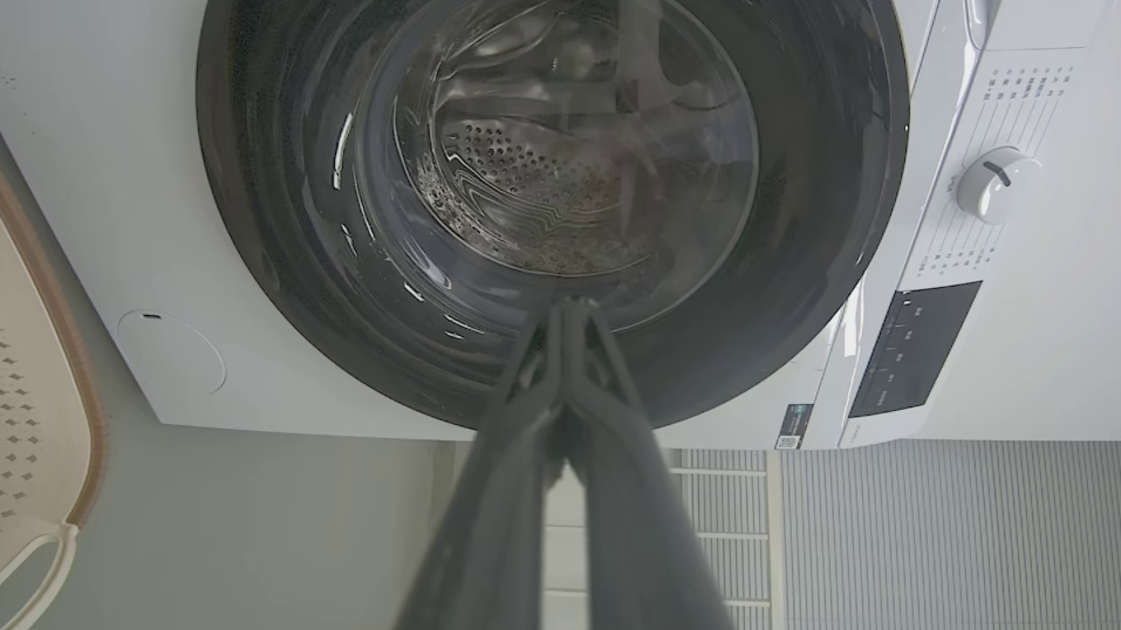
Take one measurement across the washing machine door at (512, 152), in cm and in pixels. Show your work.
Actual size ~ 49.4 cm
Opposite edges: (203, 152), (903, 152)
Apparent size = 903 - 203 = 700 px
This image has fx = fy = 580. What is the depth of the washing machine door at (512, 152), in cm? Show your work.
Depth = focal length * actual size / apparent size = 580 * 49.4 / 700 = 40.9 cm
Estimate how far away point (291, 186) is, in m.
0.432
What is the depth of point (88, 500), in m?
0.404
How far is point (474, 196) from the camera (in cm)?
52.3
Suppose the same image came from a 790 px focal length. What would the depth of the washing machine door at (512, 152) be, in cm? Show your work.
Depth = focal length * actual size / apparent size = 790 * 49.4 / 700 = 55.8 cm
